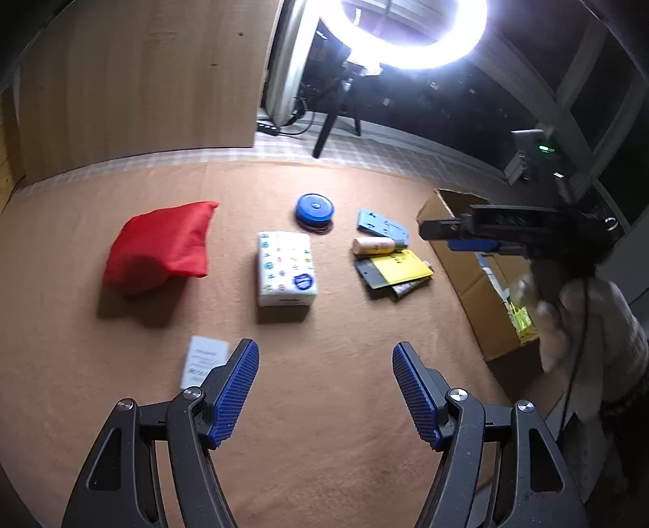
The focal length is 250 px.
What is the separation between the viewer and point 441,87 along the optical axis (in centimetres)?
46.6

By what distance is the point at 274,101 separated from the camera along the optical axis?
1.369ft

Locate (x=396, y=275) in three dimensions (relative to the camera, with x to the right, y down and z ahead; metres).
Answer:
(0.084, -0.001, 0.290)

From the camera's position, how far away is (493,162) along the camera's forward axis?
72.4cm

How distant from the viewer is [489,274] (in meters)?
0.31

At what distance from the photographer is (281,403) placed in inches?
7.59

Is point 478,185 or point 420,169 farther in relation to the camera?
point 478,185

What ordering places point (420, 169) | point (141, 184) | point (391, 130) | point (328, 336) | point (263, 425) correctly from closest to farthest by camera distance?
point (263, 425)
point (328, 336)
point (141, 184)
point (420, 169)
point (391, 130)

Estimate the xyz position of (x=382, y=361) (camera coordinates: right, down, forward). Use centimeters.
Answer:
(5.7, 8.6, 23.9)

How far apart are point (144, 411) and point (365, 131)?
25.32 inches

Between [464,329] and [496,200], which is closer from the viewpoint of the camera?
[464,329]

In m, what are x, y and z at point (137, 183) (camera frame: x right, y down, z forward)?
(-0.283, -0.139, 0.276)

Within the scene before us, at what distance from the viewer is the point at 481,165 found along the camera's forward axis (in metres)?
0.70

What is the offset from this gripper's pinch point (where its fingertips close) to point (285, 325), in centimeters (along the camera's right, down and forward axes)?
(-3.9, 1.2, 10.3)

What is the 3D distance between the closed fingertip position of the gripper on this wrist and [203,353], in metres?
0.11

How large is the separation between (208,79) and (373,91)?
0.39 meters

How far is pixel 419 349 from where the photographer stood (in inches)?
10.13

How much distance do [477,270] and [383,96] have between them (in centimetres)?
48.5

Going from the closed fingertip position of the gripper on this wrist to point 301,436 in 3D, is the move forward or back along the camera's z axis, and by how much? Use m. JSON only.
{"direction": "forward", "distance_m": 0.050}

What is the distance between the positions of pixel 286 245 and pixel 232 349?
0.12 meters

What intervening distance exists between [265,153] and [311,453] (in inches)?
16.84

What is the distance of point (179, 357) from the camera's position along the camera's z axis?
18.7cm

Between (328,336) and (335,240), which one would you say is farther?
(335,240)

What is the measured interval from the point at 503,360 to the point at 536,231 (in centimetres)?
24.4

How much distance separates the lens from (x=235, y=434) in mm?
167

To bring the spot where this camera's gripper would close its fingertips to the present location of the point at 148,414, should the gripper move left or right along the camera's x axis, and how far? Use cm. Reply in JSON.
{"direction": "left", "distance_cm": 6.2}

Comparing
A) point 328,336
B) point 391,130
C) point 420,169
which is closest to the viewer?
point 328,336
